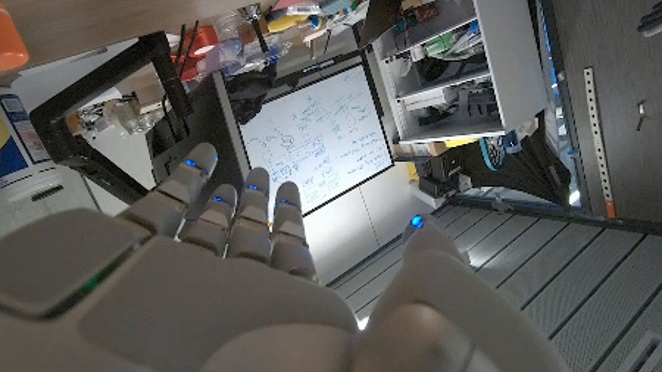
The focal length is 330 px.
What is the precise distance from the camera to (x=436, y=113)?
2558mm

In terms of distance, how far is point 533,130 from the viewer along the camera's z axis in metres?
2.20

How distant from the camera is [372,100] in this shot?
8.023 feet

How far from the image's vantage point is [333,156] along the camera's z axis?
2.34m

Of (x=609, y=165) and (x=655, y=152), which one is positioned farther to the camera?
(x=609, y=165)

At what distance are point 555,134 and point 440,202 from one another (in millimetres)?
925

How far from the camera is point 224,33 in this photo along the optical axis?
0.82 metres

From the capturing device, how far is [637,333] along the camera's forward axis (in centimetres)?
150.9

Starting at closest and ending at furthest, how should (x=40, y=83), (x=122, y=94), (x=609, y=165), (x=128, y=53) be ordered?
(x=128, y=53) < (x=40, y=83) < (x=122, y=94) < (x=609, y=165)

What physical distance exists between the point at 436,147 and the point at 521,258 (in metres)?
0.88

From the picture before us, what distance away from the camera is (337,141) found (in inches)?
92.23

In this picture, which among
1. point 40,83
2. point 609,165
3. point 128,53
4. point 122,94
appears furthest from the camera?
point 609,165

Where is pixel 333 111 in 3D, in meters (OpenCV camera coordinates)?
(0.010, -0.494, 2.307)

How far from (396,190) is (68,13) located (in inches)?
107.52

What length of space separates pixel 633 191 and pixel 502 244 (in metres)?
0.77

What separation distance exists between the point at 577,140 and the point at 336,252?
5.914ft

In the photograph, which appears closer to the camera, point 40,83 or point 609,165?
point 40,83

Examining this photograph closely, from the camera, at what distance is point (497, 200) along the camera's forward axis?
2826mm

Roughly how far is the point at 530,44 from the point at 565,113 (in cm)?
48.7

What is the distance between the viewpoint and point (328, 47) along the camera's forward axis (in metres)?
2.26

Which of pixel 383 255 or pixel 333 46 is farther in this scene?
pixel 383 255

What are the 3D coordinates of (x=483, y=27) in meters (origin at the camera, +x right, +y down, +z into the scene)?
(0.831, -0.809, 1.821)

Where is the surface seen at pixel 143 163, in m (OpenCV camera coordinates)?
(-1.239, -0.135, 2.084)
